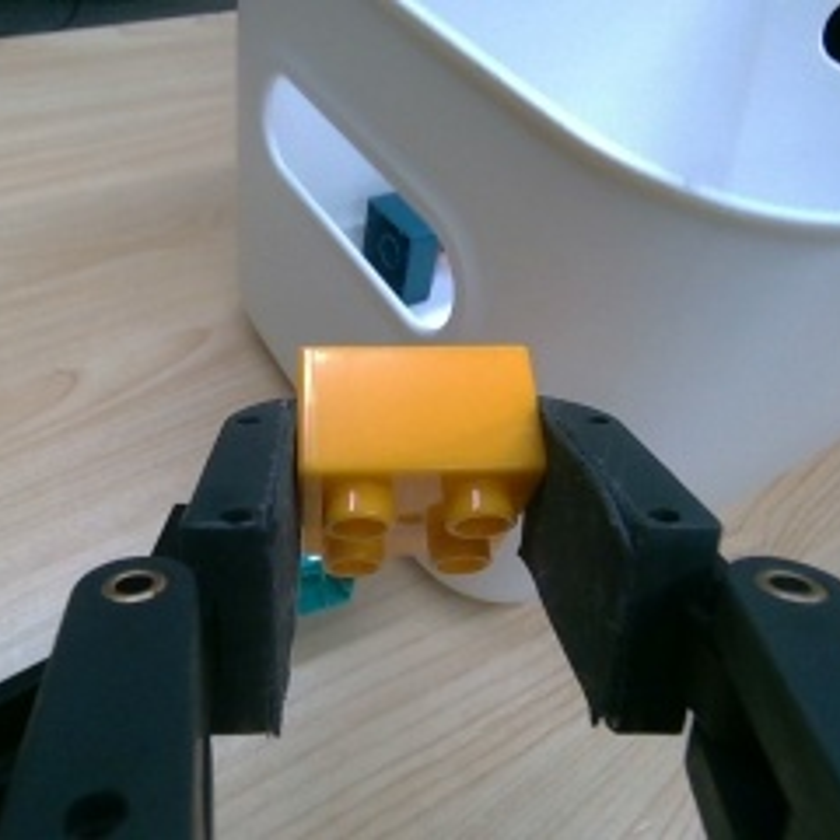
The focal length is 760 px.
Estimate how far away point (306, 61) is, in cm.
17.0
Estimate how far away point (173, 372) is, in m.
0.268
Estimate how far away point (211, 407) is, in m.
0.261
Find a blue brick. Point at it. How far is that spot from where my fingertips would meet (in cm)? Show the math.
Where the fingertips would meet: pixel (405, 471), depth ≈ 11.4 cm
Blue brick: pixel (404, 246), depth ≈ 27.9 cm
Forward = object depth − fingertip depth = 27.9 − 11.4 = 16.5 cm
Right of the fingertips ≈ 1.4 cm
Down from the fingertips ≈ -7.2 cm
Straight-line distance = √(forward² + right² + down²) = √(16.5² + 1.4² + (-7.2)²) = 18.1 cm
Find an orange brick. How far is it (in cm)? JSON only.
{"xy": [414, 435], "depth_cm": 8.8}
